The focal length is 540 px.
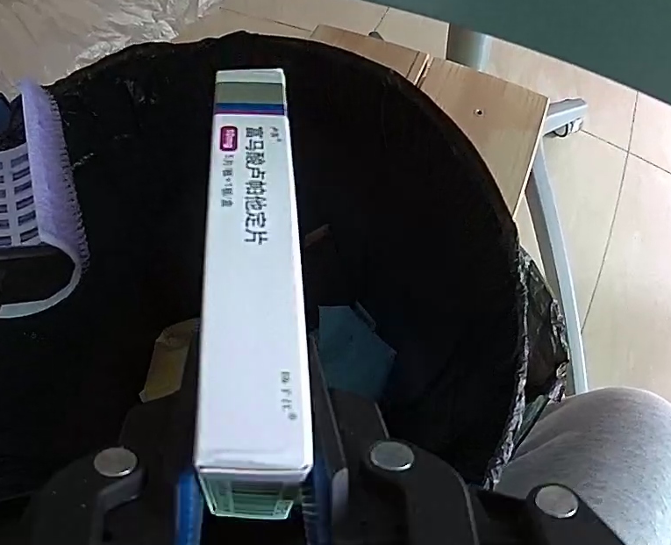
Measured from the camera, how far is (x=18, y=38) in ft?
1.344

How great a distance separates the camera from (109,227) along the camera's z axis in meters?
0.271

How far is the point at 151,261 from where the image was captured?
0.305 meters

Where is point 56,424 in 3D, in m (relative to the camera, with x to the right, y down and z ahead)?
(-0.141, 0.082, 0.245)

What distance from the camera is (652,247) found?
0.900 m

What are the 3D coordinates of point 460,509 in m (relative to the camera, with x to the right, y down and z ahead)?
(0.019, 0.034, 0.072)

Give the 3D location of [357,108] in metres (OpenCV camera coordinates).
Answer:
(0.009, -0.063, 0.201)

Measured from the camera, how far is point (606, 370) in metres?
0.831

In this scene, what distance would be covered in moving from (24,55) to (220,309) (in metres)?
0.482

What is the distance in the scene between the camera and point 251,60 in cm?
20.8

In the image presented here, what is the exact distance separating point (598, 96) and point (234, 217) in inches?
45.14

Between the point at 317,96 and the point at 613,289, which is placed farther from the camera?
the point at 613,289

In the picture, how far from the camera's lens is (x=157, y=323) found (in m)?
0.340

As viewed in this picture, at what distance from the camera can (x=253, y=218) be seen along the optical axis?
9.7 cm

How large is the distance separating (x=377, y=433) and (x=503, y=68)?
1.108 m

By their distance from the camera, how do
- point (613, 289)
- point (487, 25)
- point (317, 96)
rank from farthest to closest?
1. point (613, 289)
2. point (317, 96)
3. point (487, 25)

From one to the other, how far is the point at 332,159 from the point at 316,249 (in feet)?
0.253

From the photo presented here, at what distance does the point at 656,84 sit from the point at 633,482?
0.773 ft

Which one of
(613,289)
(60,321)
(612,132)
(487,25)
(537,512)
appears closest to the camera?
(537,512)

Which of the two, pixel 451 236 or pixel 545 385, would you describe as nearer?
pixel 451 236

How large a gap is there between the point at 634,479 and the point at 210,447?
0.265m

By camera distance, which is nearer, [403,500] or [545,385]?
[403,500]

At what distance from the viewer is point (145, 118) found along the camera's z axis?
0.758 ft
